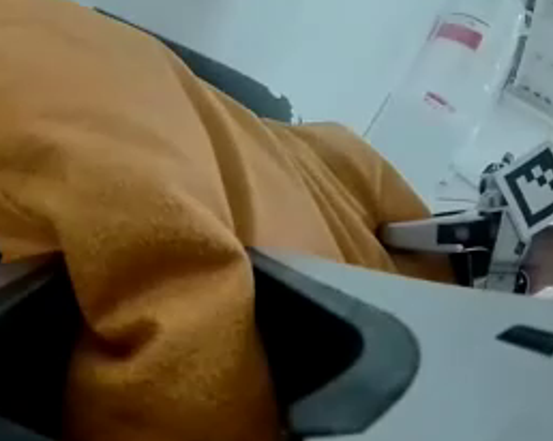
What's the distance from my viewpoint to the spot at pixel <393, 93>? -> 1.019 m
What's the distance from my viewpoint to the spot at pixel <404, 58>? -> 0.940 m
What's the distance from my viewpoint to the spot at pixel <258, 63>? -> 0.506 m
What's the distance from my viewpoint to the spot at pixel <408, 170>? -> 1.014 m
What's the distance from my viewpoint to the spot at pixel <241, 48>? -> 0.455 m
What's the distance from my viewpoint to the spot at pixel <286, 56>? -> 0.544 m
